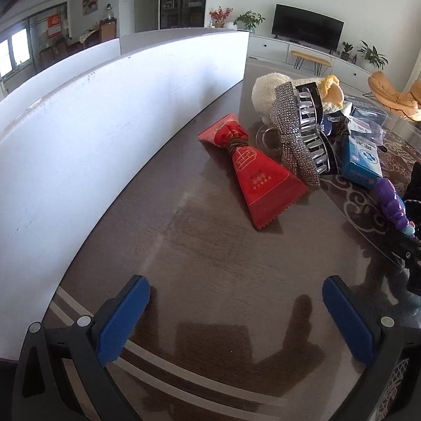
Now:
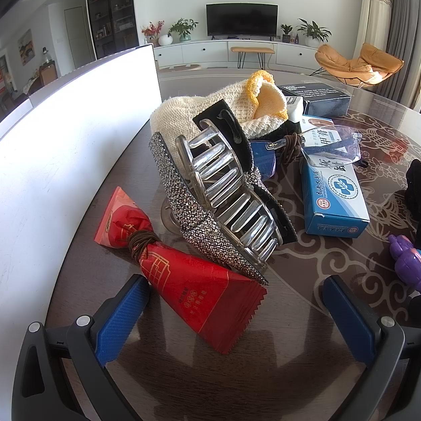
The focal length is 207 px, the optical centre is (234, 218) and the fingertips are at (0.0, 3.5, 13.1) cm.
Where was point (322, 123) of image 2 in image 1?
[361, 124]
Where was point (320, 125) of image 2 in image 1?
[360, 125]
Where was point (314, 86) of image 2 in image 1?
[362, 100]
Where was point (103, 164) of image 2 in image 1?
[203, 99]
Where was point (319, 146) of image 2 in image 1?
[357, 131]
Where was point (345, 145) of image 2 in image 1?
[374, 136]
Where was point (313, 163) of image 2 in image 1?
[352, 140]
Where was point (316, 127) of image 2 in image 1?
[357, 124]
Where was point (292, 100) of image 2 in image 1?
[345, 102]
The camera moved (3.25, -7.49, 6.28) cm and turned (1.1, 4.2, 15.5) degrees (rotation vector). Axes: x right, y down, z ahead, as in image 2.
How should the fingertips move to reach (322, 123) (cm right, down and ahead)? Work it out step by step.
Match in image 1: (361, 124)
Lens distortion: too large to triangulate
Estimated depth ~ 18.4 cm
Right of the camera ~ 9.1 cm
Down from the camera ~ -9.8 cm
From the fingertips = (right, down, depth) - fingertips = (9.1, -9.8, 18.4) - (0.0, 3.5, 13.1) = (9.1, -13.3, 5.3) cm
If I closed now, would that point be between the fingertips? no
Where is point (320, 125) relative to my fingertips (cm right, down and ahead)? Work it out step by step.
Match in image 1: (360, 125)
Lens distortion: too large to triangulate
Estimated depth ~ 18.2 cm
Right of the camera ~ 8.8 cm
Down from the camera ~ -9.5 cm
From the fingertips = (right, down, depth) - fingertips = (8.8, -9.5, 18.2) - (0.0, 3.5, 13.1) = (8.8, -13.0, 5.1) cm
If I closed now, would that point be between the fingertips? no
